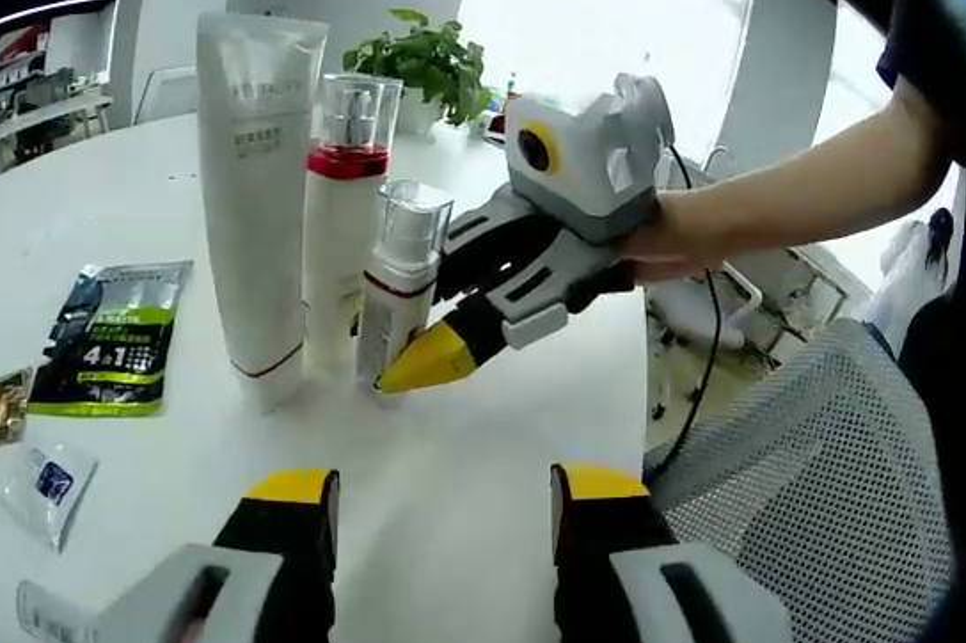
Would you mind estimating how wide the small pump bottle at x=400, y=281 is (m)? 0.031 m
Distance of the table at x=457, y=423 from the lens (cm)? 21.2 cm
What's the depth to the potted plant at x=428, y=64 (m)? 0.763 m
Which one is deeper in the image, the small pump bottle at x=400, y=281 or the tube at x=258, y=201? the small pump bottle
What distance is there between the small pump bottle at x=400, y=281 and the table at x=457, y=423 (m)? 0.100 m
